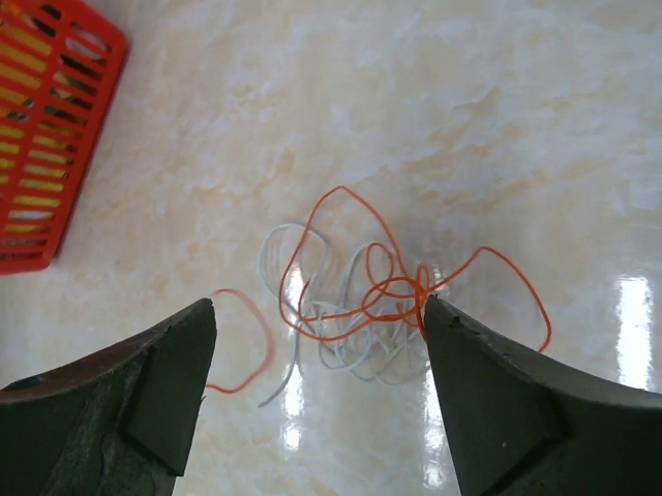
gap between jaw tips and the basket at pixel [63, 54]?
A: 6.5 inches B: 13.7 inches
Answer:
B
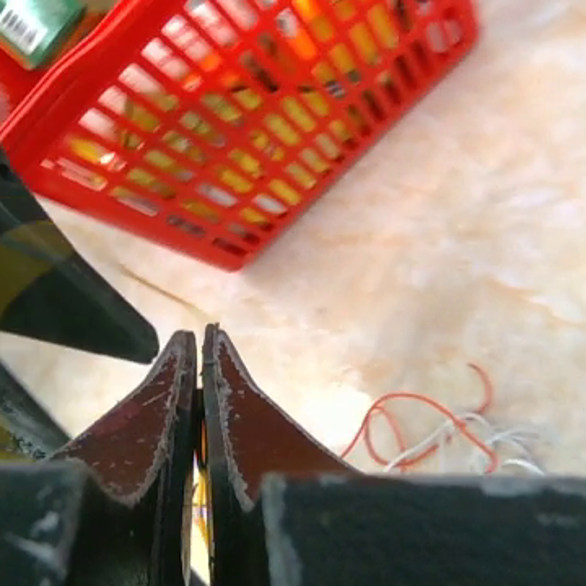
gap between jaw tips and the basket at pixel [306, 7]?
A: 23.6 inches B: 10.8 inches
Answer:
B
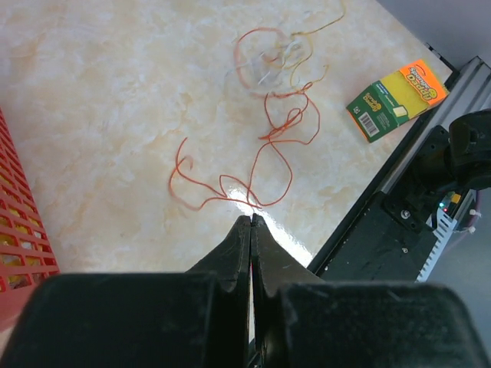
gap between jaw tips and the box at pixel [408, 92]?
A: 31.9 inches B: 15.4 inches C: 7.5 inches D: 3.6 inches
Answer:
B
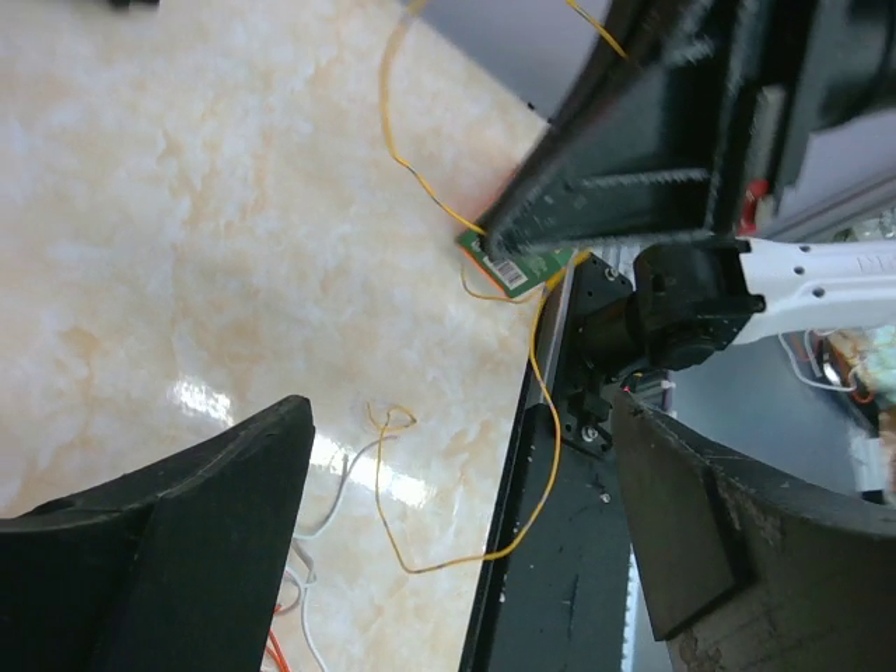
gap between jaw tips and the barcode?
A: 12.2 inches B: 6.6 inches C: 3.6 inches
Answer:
A
